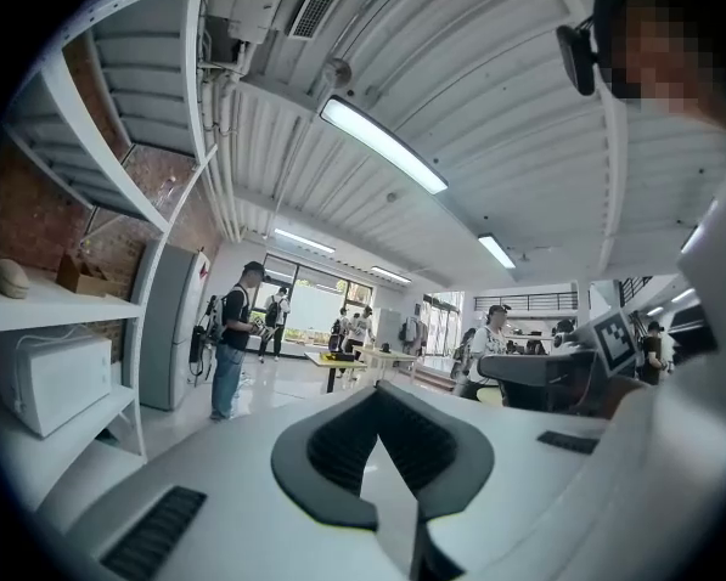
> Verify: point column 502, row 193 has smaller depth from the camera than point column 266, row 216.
yes
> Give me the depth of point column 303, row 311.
4.85 m
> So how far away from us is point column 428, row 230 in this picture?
2.77 m
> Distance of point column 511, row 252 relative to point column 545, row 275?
1.39 m
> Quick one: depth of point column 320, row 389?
2.72 m
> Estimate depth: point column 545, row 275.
2.91 m
